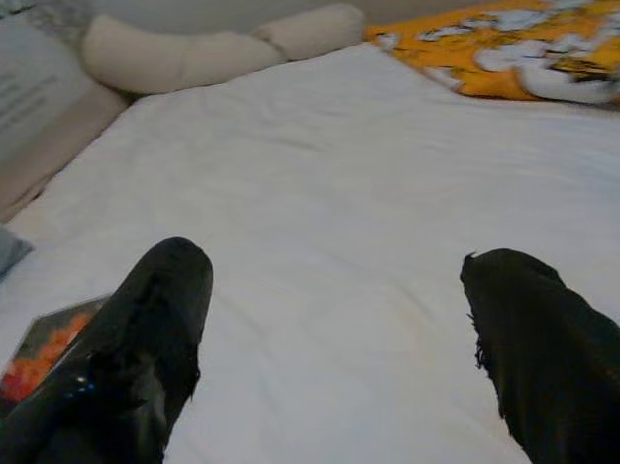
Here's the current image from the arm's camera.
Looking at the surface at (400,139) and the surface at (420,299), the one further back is the surface at (400,139).
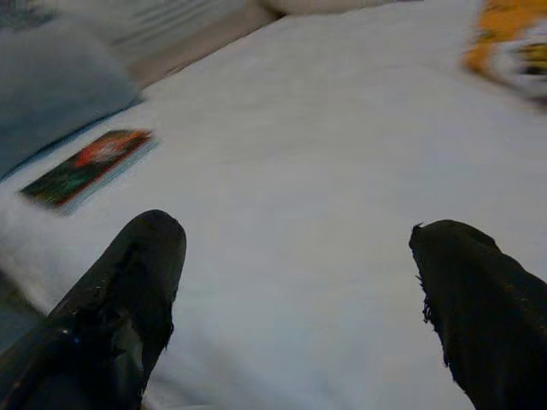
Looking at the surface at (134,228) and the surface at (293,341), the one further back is the surface at (293,341).
